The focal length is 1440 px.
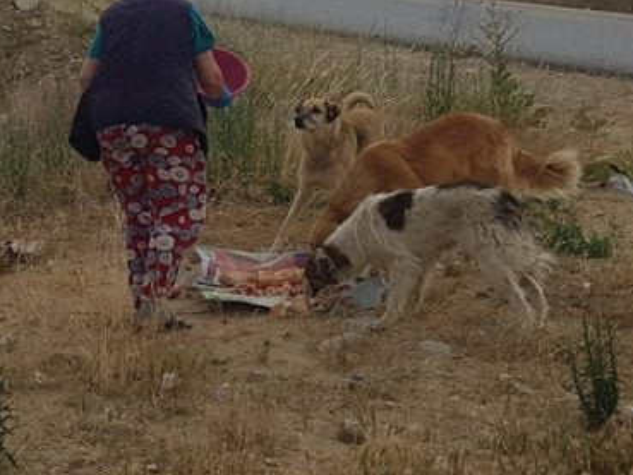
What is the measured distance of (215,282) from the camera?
305 inches

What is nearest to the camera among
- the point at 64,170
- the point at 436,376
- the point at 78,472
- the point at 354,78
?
the point at 78,472

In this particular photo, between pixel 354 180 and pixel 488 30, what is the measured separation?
448 cm

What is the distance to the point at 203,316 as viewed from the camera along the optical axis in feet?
24.0

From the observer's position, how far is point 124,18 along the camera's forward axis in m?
6.55

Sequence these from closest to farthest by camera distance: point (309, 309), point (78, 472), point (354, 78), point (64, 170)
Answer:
point (78, 472)
point (309, 309)
point (64, 170)
point (354, 78)

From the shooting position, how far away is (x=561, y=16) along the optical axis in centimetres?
2165

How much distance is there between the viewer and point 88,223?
9046 millimetres

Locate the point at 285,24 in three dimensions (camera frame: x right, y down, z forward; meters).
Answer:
(-0.42, -2.86, 19.49)

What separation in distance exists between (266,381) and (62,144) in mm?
4251

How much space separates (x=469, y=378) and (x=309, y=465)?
144cm

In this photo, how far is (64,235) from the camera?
28.8 feet

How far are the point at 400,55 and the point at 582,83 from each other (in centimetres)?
201

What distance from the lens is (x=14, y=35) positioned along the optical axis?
560 inches

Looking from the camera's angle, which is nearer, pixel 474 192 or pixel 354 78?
pixel 474 192

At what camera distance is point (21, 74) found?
13.1 meters

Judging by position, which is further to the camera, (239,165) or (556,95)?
(556,95)

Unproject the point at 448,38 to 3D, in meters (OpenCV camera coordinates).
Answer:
(1.61, -2.43, 17.81)

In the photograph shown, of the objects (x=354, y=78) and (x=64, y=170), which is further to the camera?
(x=354, y=78)

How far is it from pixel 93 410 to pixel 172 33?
185cm

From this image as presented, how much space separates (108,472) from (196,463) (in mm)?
362

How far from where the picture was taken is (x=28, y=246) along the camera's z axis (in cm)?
833

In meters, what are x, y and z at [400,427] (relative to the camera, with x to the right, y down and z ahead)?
(0.32, 0.72, 5.46)
